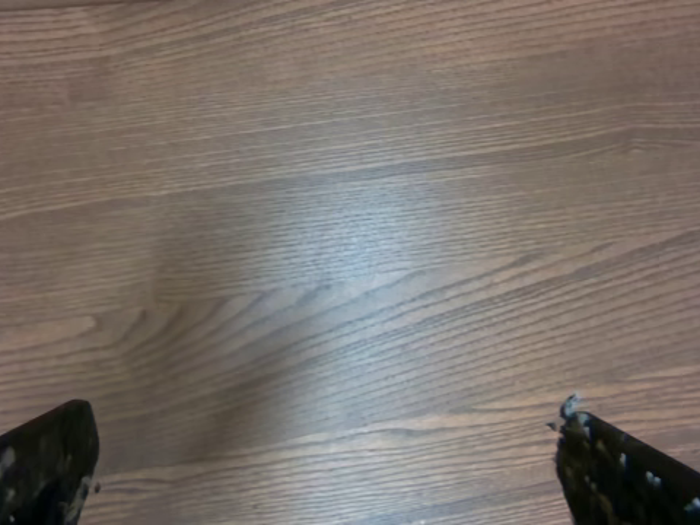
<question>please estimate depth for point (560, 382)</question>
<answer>From the viewpoint of this photo, point (560, 382) is 41.4 cm away.</answer>
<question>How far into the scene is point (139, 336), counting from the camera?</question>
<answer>Point (139, 336) lies at roughly 36.5 cm from the camera.</answer>
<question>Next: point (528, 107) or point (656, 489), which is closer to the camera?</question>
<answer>From the camera's viewpoint, the closer of point (528, 107) and point (656, 489) is point (656, 489).</answer>
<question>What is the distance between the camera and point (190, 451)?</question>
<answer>Looking through the camera, point (190, 451) is about 36.3 cm away.</answer>
